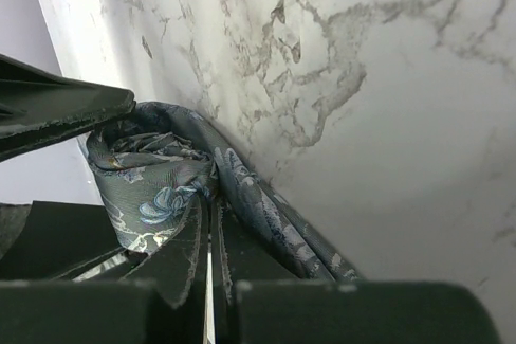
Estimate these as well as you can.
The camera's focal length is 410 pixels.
**The marble at column 364, row 39 is to the right of the end effector, true?
A: Yes
B: No**
A

